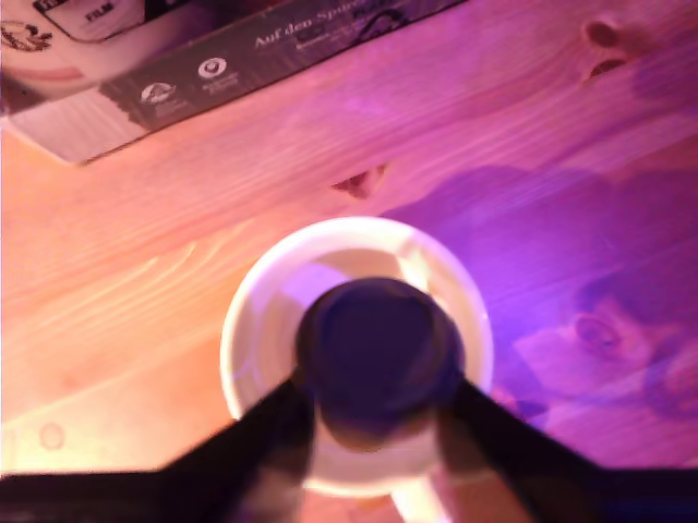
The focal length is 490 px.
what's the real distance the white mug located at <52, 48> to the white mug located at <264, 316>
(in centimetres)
11.9

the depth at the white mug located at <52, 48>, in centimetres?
17.1

